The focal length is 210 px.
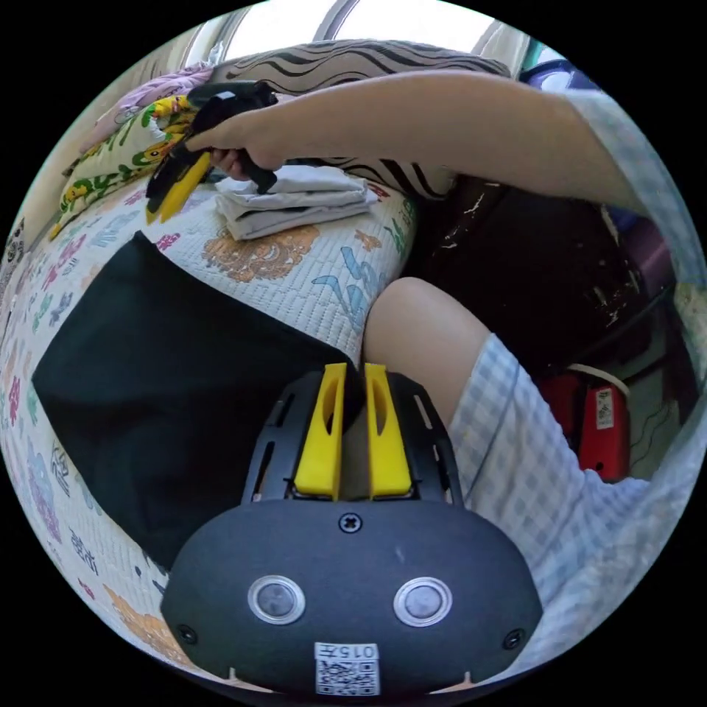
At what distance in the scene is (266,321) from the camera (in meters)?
0.165

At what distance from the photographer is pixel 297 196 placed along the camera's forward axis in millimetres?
193

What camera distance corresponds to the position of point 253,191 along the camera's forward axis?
0.526 ft

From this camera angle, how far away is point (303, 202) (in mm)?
201

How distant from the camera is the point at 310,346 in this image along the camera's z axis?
0.166 meters
